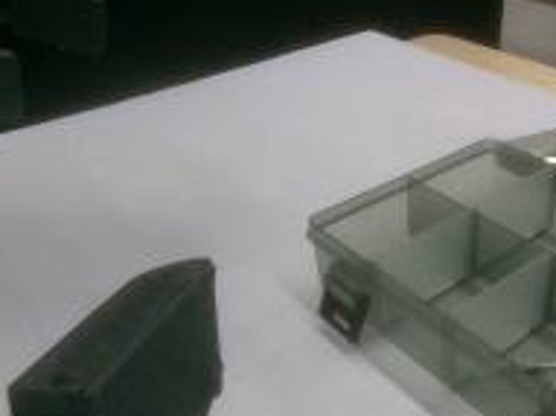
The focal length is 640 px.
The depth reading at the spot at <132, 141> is 50.6 cm.
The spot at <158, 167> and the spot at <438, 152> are 19.4 cm apart.
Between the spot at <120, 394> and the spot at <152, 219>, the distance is 34.1 cm.
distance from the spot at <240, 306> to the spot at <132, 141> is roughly 22.7 cm
